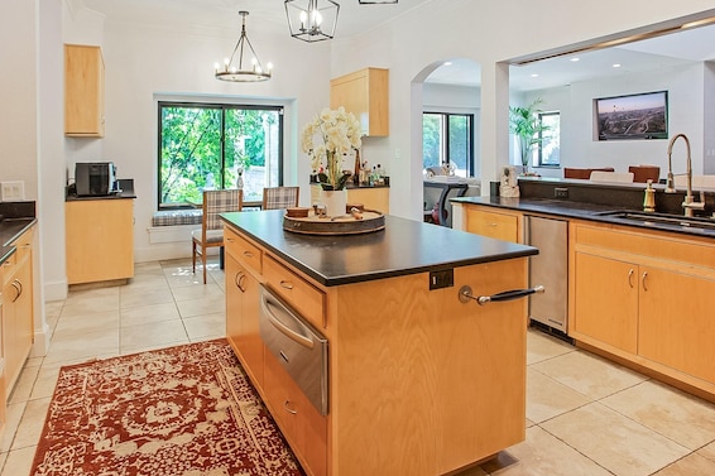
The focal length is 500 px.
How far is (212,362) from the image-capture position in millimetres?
3184

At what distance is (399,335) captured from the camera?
5.76 ft

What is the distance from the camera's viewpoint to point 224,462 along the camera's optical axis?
2120 millimetres

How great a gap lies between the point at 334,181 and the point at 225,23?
4664 mm

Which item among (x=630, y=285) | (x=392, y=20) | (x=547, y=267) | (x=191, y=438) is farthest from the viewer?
(x=392, y=20)

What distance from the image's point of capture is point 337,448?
166cm

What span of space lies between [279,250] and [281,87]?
5440 millimetres

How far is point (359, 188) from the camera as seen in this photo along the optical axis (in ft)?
20.5

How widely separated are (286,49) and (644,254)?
557 cm

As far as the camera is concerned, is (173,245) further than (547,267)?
Yes

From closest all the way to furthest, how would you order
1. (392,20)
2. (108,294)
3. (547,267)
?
1. (547,267)
2. (108,294)
3. (392,20)

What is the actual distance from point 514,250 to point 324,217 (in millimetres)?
985

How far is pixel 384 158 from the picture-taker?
6539 mm

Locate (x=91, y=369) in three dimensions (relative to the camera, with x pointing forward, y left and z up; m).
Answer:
(3.09, 1.65, -0.81)

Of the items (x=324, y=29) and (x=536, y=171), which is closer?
(x=324, y=29)

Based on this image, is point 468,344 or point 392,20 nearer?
point 468,344

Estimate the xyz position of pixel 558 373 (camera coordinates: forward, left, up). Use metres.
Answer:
(3.02, -1.20, -0.81)

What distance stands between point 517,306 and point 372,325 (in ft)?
2.30

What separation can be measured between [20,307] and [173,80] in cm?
431

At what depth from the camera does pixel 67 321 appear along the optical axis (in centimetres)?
405

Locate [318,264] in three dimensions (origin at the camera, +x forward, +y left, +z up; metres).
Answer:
(1.80, 0.14, -0.09)

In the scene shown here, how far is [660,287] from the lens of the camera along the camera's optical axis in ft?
9.10

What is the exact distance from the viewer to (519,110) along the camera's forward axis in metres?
11.1
